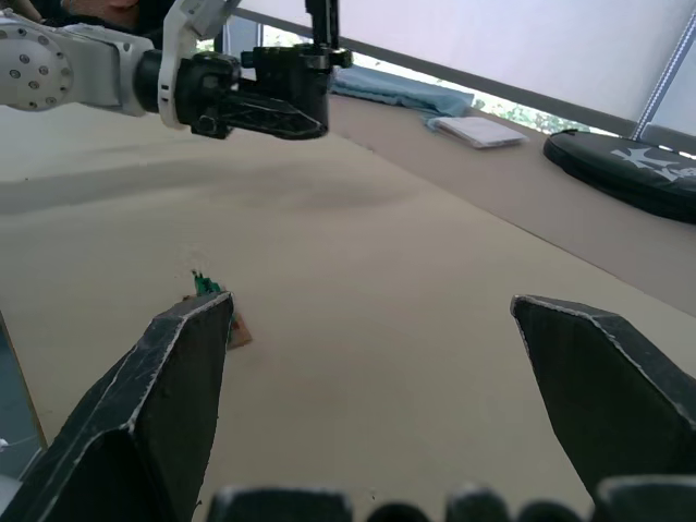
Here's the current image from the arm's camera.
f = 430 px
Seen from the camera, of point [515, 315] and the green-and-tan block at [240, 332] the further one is the green-and-tan block at [240, 332].
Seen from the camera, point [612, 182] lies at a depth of 21.3 inches.
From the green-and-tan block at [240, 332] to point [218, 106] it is 7.8 inches.
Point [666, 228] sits 18.8 inches from the camera.
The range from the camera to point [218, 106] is 13.5 inches.
